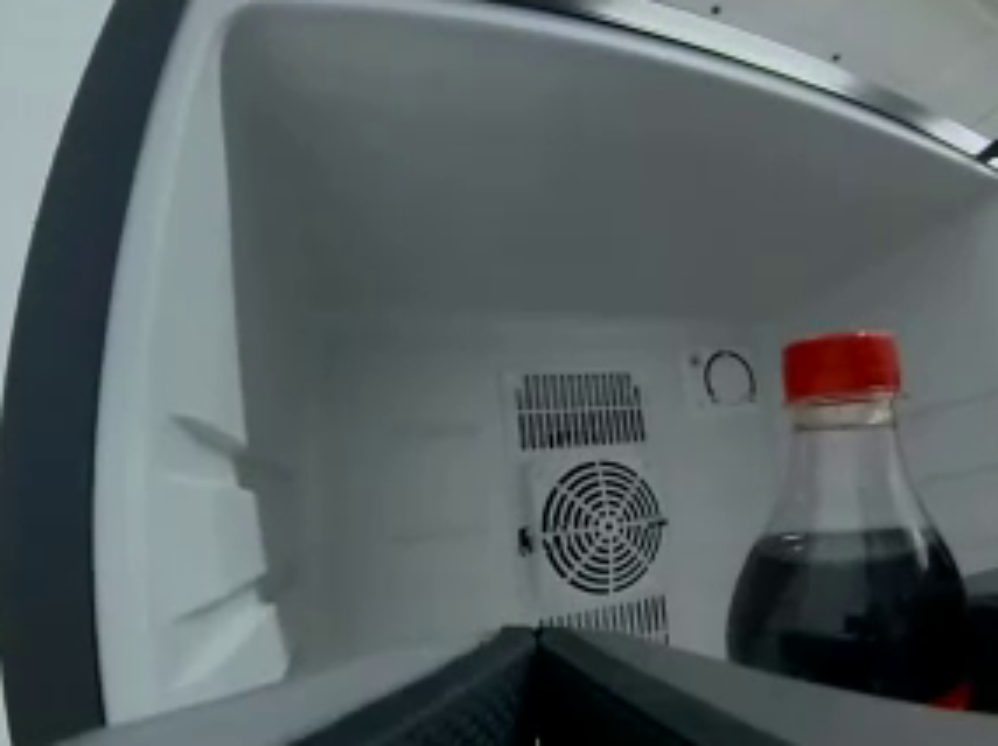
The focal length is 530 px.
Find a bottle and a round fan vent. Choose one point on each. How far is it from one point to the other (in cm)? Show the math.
Bottle: at (852, 590), depth: about 12.2 cm
Round fan vent: at (604, 520), depth: about 31.2 cm
Difference across the image: about 5.2 cm
Depth difference = 31.2 - 12.2 = 19.0 cm
Distance = sqrt(difference across the image^2 + depth difference^2) = sqrt(5.2^2 + 19.0^2) = 19.7 cm
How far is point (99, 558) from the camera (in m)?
0.07
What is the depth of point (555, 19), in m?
0.14
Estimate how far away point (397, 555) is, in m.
0.28
